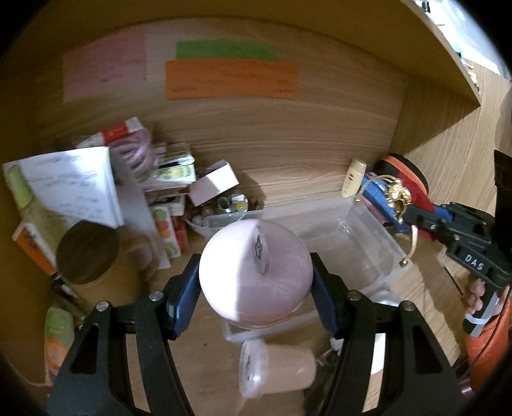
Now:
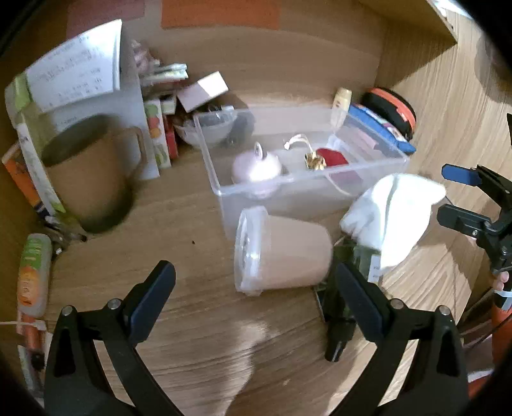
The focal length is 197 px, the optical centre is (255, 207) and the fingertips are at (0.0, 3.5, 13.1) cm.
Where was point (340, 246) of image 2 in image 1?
[324, 364]
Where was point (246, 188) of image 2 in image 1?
[251, 333]
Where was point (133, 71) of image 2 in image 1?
[135, 186]
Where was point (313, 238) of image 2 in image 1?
[302, 362]
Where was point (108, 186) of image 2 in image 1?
[124, 293]
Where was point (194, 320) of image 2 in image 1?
[207, 402]
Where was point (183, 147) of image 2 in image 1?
[194, 235]
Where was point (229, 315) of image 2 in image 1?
[235, 400]
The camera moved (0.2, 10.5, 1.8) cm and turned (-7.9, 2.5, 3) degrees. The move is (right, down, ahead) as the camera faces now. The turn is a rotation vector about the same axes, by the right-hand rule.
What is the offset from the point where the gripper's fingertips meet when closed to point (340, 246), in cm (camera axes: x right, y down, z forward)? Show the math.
Match in image 1: (324, 364)
Lens distortion: too large to triangulate
Depth ≈ 13.7 cm
Right of the camera ≈ 6.4 cm
Down from the camera ≈ 3.0 cm
Offset = (right, down, depth) - fingertips = (6.4, 3.0, 13.7) - (0.0, 3.5, 13.1) = (6.4, -0.5, 0.6) cm
Between the fingers? no
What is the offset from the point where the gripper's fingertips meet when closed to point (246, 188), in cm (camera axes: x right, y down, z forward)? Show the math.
Match in image 1: (251, 333)
Lens distortion: too large to triangulate
Depth ≈ 14.2 cm
Right of the camera = (x - centre x) * depth / focal length = (246 - 255) * 14.2 / 197 = -0.6 cm
Down from the camera = (y - centre y) * depth / focal length = (188 - 207) * 14.2 / 197 = -1.4 cm
Offset = (right, down, depth) - fingertips = (-0.6, -1.4, 14.2) - (0.0, 3.5, 13.1) = (-0.6, -4.9, 1.1) cm
Between the fingers? no
